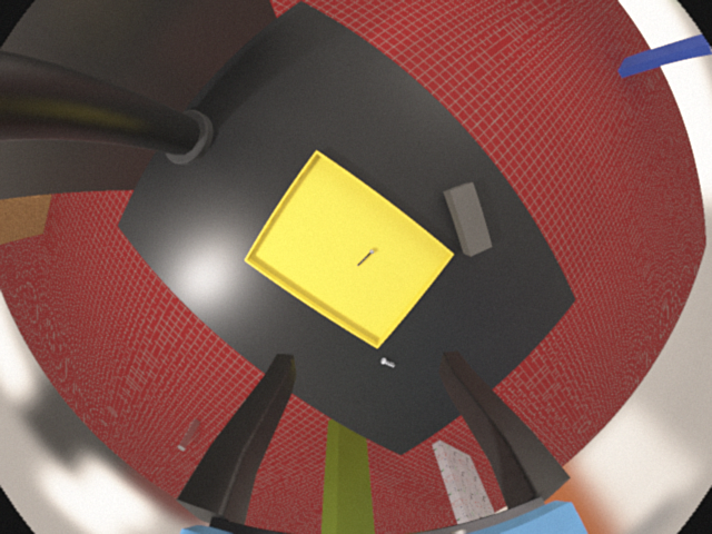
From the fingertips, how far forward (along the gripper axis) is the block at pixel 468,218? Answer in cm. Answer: 24.0 cm
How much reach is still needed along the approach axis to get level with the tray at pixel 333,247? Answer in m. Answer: 0.257 m
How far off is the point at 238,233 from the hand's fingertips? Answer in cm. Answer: 31.9 cm
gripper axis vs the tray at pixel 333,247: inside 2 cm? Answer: No
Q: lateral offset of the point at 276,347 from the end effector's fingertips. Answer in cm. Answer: Left by 13.9 cm
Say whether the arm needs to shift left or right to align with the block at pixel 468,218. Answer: Right
